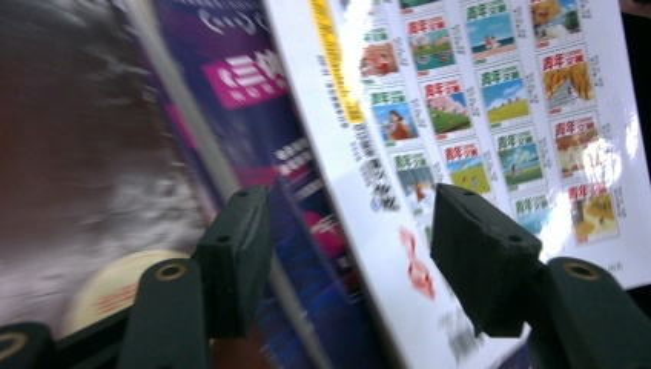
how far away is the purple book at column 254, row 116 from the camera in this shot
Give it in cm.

Somewhere near 16.2 centimeters.

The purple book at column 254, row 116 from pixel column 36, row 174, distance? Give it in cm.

My estimate is 8.7 centimeters.

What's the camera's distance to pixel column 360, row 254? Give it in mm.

Close to 153 millimeters.

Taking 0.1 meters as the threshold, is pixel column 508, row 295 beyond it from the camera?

Nope.

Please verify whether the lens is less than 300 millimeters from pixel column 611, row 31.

Yep.

